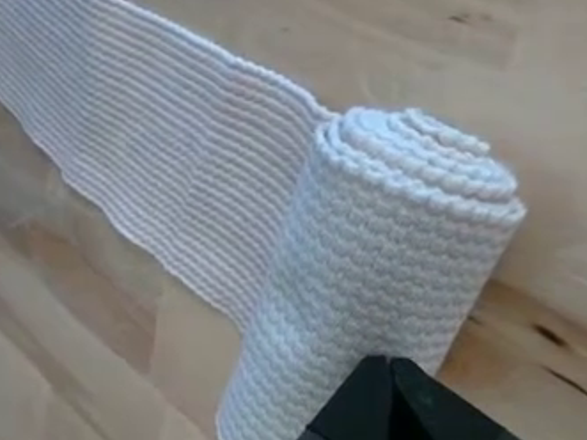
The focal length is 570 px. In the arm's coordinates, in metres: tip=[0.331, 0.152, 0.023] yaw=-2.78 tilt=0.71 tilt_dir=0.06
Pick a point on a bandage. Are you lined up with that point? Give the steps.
Bandage: pixel (369, 263)
Where the gripper would land, going straight down: (470, 343)
Gap right in the image ≈ -0.005 m
Gap up in the image ≈ 0.022 m
Image right, in the arm's axes = (cos(yaw), sin(yaw)) = (cos(-2.78), sin(-2.78)) = (-0.935, -0.354)
Image up, in the arm's axes = (-sin(yaw), cos(yaw)) = (0.354, -0.935)
Move = gap right · image right + gap up · image up = -0.005 · (-0.935, -0.354) + 0.022 · (0.354, -0.935) = (0.012, -0.019) m
New position = tip + move = (0.331, 0.152) + (0.012, -0.019) = (0.343, 0.133) m
Distance to move = √(0.012² + (-0.019)²) = 0.022 m
Lined up (within 0.02 m)? 0.022 ≥ 0.02, so no
